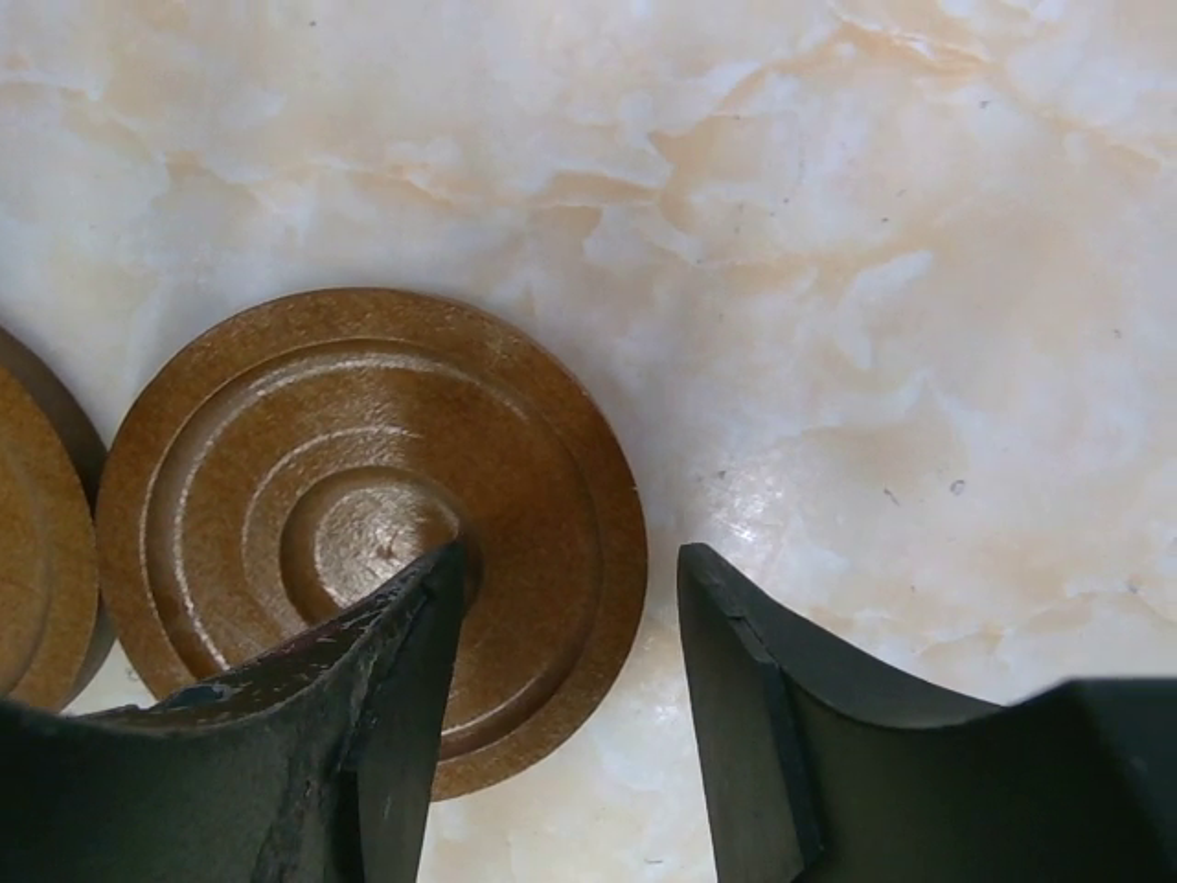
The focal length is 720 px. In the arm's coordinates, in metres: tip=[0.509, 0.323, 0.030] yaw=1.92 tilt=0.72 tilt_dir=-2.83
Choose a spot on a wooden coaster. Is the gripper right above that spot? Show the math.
Wooden coaster: at (341, 431)
Where the gripper would land: (570, 545)
Offset right in the image ≈ -0.044 m
Offset up in the image ≈ 0.025 m
Image right, in the arm's axes = (cos(yaw), sin(yaw)) = (cos(1.92), sin(1.92)) = (-0.342, 0.940)
Image up, in the arm's axes = (-sin(yaw), cos(yaw)) = (-0.940, -0.342)
Move = offset right · image right + offset up · image up = -0.044 · (-0.342, 0.940) + 0.025 · (-0.940, -0.342) = (-0.008, -0.050) m
Goal = tip + move = (0.509, 0.323) + (-0.008, -0.050) = (0.501, 0.273) m
Distance to move = √((-0.008)² + (-0.050)²) = 0.051 m
Lined up (within 0.02 m)? 0.051 ≥ 0.02, so no
